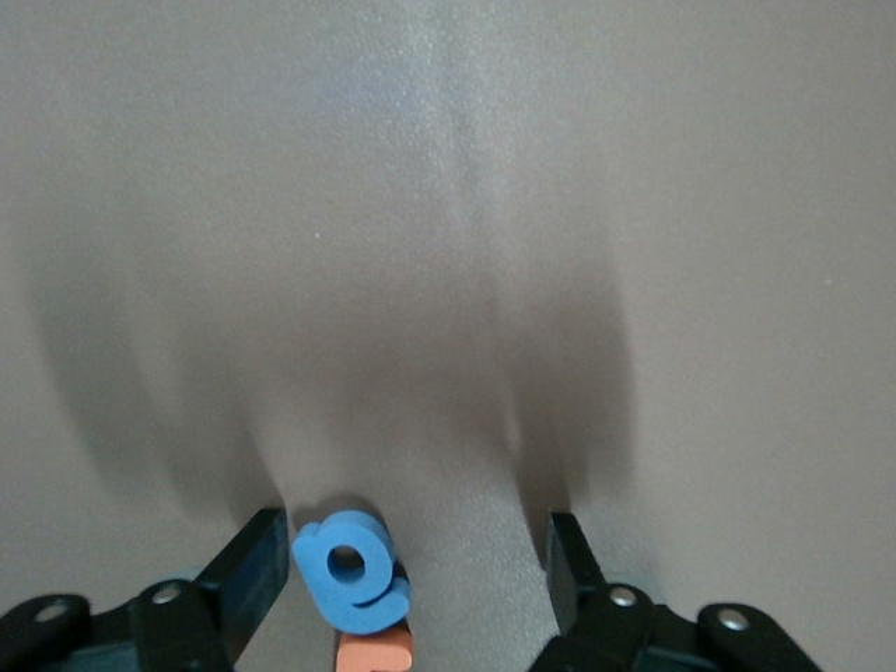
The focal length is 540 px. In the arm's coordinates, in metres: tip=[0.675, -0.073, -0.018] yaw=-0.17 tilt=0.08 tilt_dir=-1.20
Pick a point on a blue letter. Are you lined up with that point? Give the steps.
Blue letter: at (347, 566)
Where the gripper would land: (418, 547)
Gap right in the image ≈ -0.020 m
Gap up in the image ≈ 0.003 m
Image right, in the arm's axes = (cos(yaw), sin(yaw)) = (cos(-0.17), sin(-0.17)) = (0.986, -0.169)
Image up, in the arm's axes = (-sin(yaw), cos(yaw)) = (0.169, 0.986)
Move = gap right × image right + gap up × image up = -0.020 × (0.986, -0.169) + 0.003 × (0.169, 0.986) = (-0.019, 0.006) m
New position = tip + move = (0.675, -0.073) + (-0.019, 0.006) = (0.656, -0.067) m
Length of the move = √((-0.019)² + 0.006²) = 0.01992 m
Lined up (within 0.02 m)? 0.01992 < 0.02, so yes
